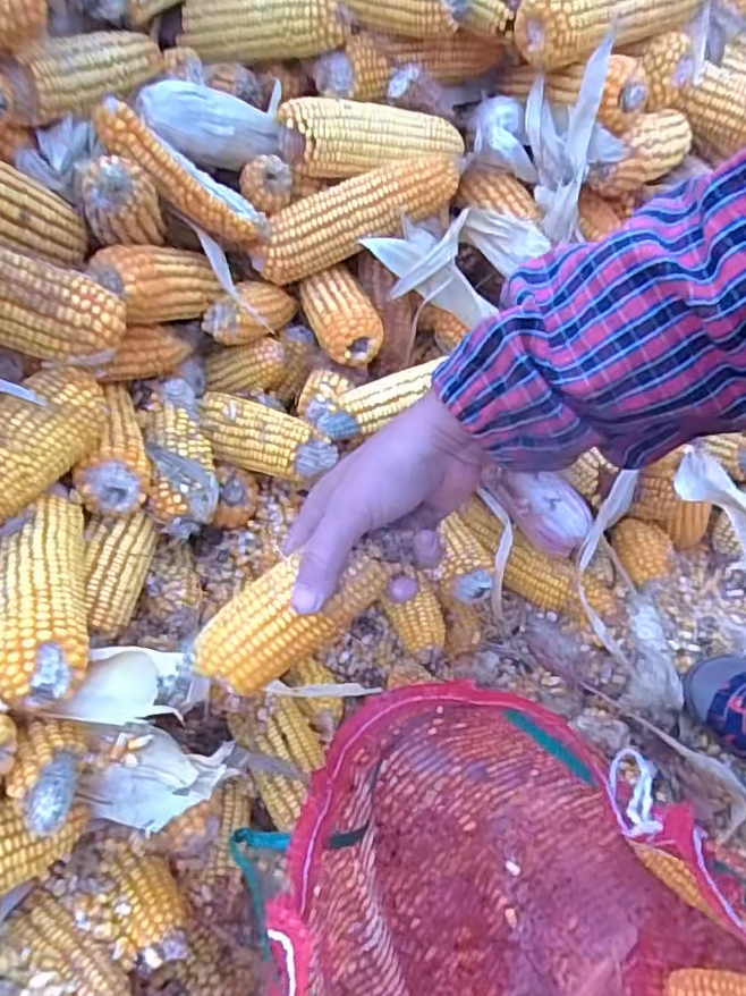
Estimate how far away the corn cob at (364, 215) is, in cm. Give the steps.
Edge pixels: (251, 261), (461, 168)
Actual size ≈ 17.8 cm
Size in pixels = √((461 − 251)² + (261 − 168)²) = 230 px
Focal length ≈ 690 px
Distance = focal length × actual size ÷ size in pixels = 690 × 17.8 ÷ 230 = 53.4 cm
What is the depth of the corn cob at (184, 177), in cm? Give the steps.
Edge pixels: (94, 109), (258, 241)
Actual size ≈ 15.0 cm
Size in pixels = √((258 − 94)² + (241 − 109)²) = 211 px
Distance = focal length × actual size ÷ size in pixels = 690 × 15.0 ÷ 211 = 49.1 cm
